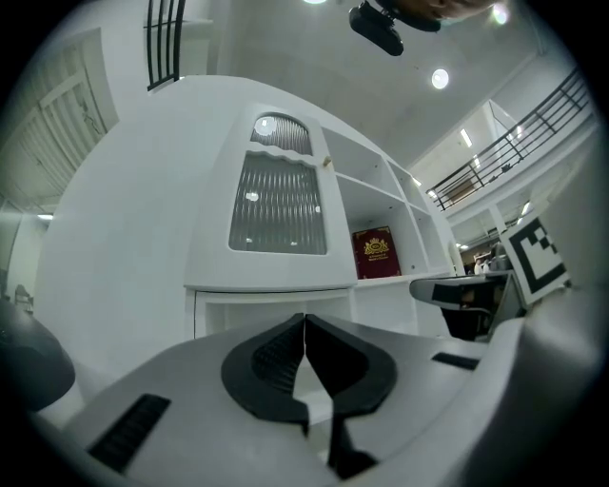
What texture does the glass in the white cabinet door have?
The glass has a ribbed texture with vertical lines.

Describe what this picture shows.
A wide-angle view from a gripper with black fingers faces a white cabinet with a glass-paned door and open shelves, inside a bright room with railings above.

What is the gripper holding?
Nothing.

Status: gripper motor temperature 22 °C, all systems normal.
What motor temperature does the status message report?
The status message reports a gripper motor temperature of 22 °C.

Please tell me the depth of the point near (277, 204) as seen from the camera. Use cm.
About 26.5cm.

